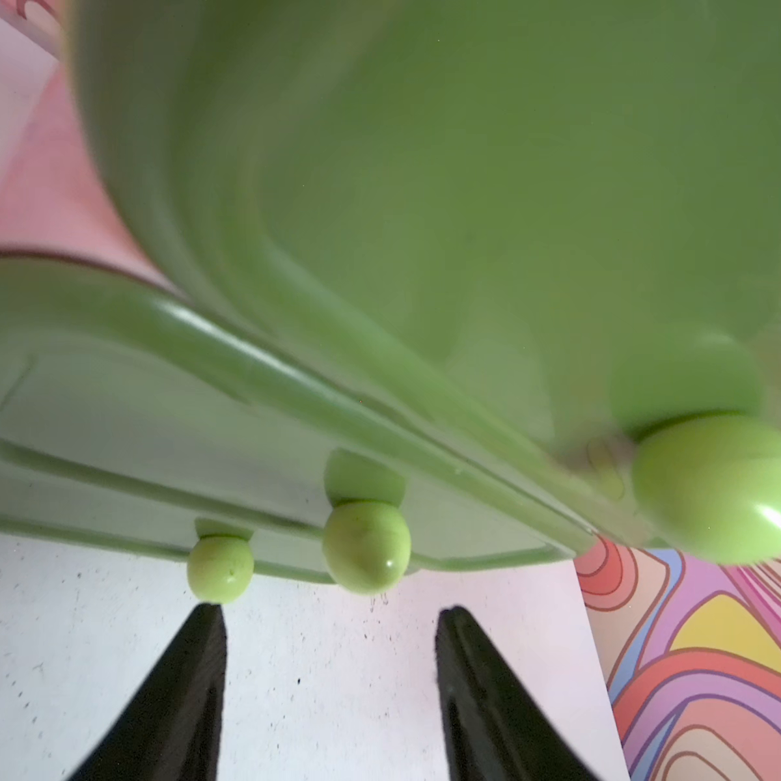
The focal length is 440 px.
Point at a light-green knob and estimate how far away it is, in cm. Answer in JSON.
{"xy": [725, 483], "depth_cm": 6.2}
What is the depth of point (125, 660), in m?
0.166
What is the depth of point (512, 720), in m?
0.063
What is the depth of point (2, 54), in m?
0.209
